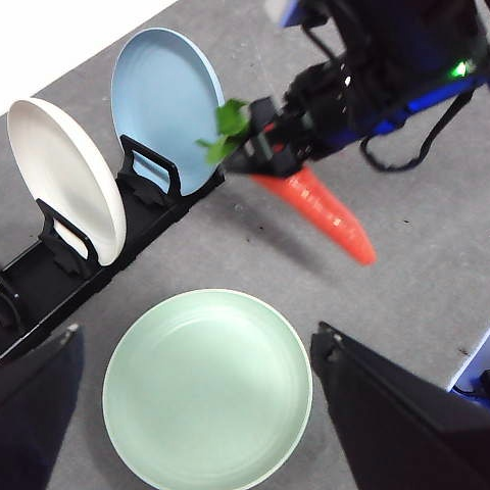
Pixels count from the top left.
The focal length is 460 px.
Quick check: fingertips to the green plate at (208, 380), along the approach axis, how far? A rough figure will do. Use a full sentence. In the pointing direction, the distance still to close between the jaws and the green plate at (208, 380) is 11 inches.
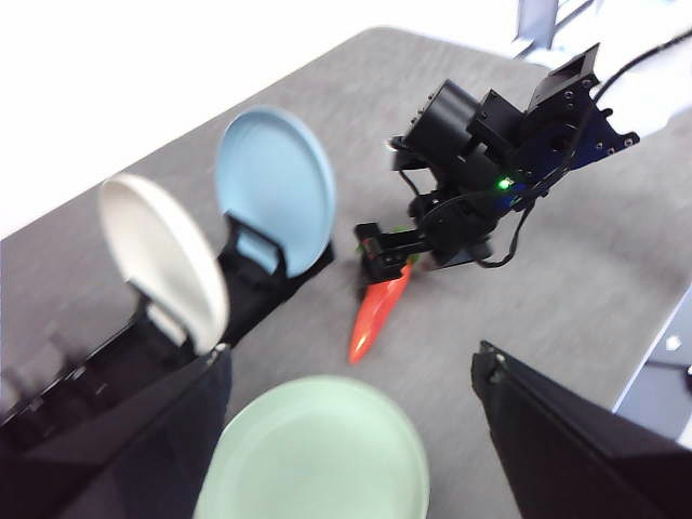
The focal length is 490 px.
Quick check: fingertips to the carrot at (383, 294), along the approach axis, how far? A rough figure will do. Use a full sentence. In the pointing direction, the distance still to close between the jaws and the carrot at (383, 294) is 16 inches.
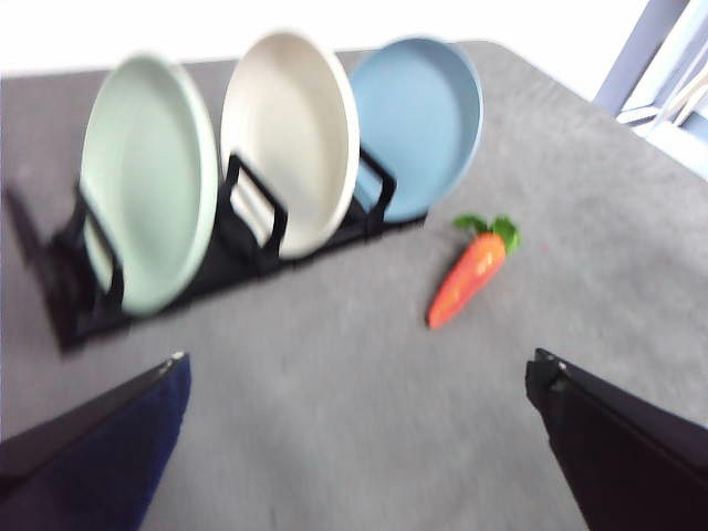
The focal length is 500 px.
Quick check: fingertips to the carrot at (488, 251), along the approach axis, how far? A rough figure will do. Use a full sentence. In the pointing direction, the distance still to close between the jaws and the carrot at (488, 251) is 16 inches.
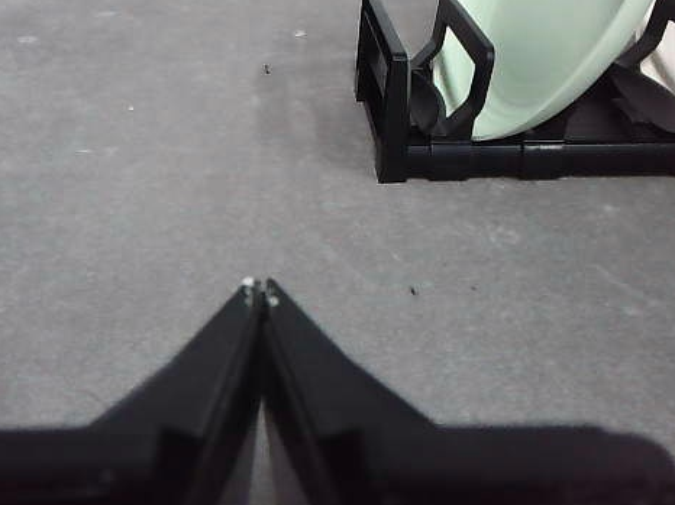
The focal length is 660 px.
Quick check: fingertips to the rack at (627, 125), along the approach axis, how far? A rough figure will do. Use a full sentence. In the pointing direction, the distance still to close between the jaws and the rack at (627, 125) is 11 inches.
